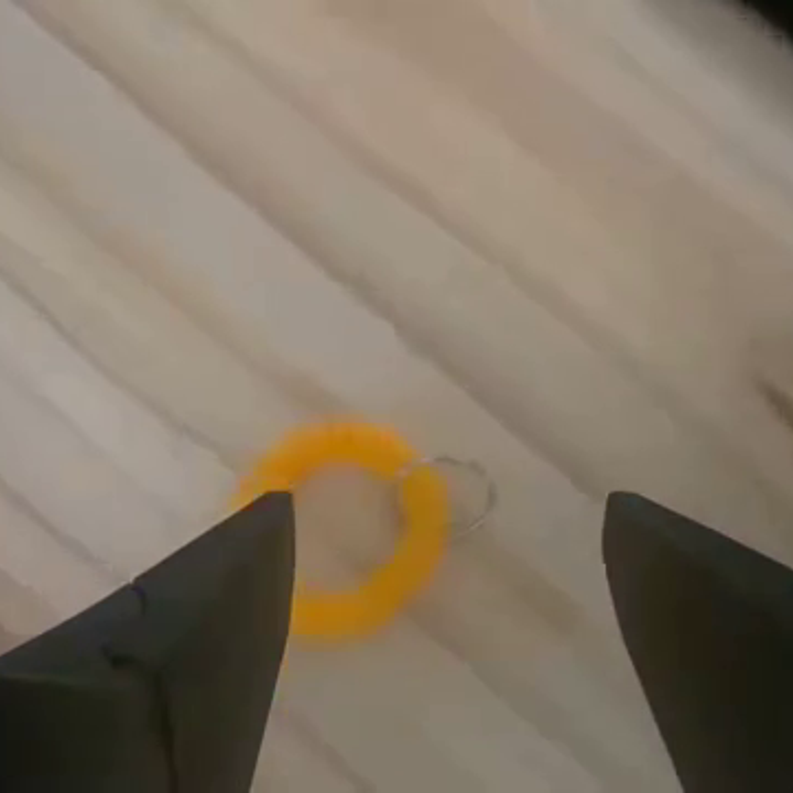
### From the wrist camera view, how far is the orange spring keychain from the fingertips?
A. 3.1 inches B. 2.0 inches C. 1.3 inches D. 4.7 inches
A

